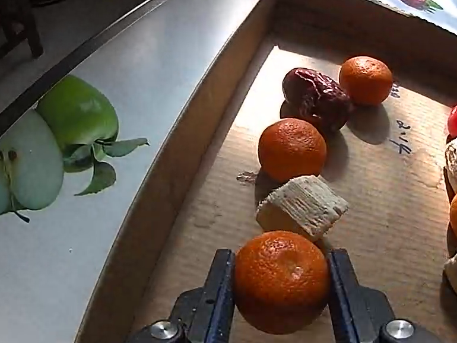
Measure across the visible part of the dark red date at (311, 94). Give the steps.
Physical size ≈ 4.2 cm
Opposite edges: (283, 77), (348, 117)
Size in the image = √((348 - 283)² + (117 - 77)²) = 76 px
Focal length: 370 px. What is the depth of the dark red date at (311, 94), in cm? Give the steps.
Depth = focal length × physical size / size in the image = 370 × 4.2 / 76 = 20.4 cm
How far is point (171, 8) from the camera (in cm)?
21.5
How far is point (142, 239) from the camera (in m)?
0.129
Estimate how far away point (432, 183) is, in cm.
19.9
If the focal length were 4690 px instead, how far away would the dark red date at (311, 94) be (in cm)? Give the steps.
Depth = focal length × physical size / size in the image = 4690 × 4.2 / 76 = 259.2 cm
